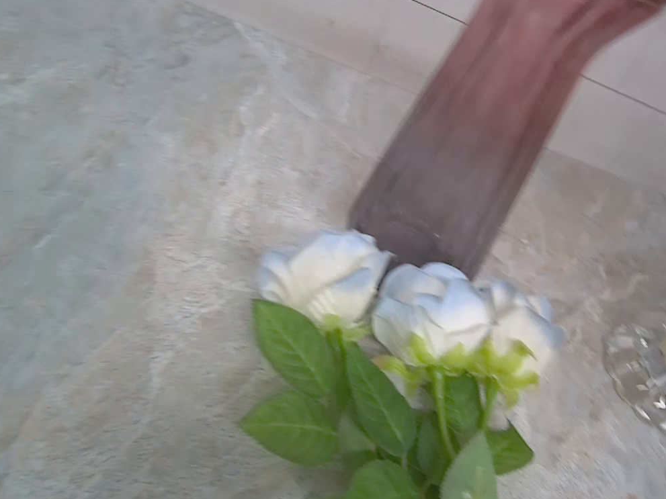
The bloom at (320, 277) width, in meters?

0.057 m, roughly.

